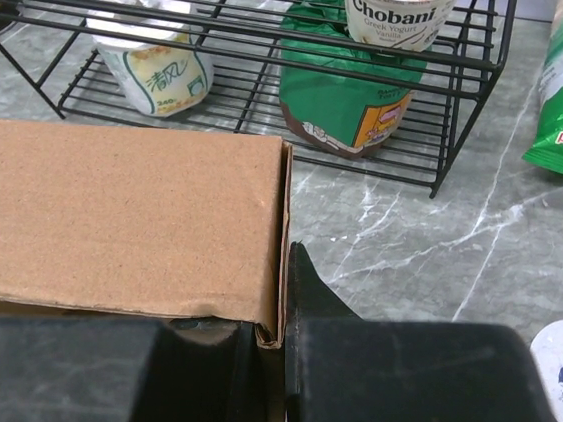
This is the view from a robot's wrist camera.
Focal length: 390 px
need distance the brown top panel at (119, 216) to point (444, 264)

I'd say 31.4 centimetres.

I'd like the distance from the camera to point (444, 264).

About 35.0 centimetres.

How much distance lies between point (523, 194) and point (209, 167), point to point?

Roughly 36.4 centimetres in a straight line.

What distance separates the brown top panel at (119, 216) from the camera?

Somewhere near 10.4 centimetres.

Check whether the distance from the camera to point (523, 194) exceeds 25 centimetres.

yep

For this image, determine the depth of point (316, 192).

39.3 centimetres or so.

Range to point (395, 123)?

That's 36.2 centimetres.

